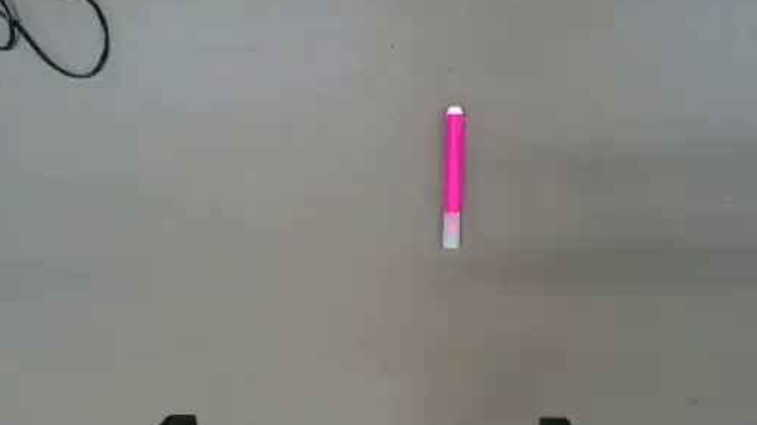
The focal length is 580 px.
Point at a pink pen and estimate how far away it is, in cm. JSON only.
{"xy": [454, 115], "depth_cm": 52.9}
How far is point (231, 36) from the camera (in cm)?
52.9
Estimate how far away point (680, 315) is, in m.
0.58
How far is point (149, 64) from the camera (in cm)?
53.8
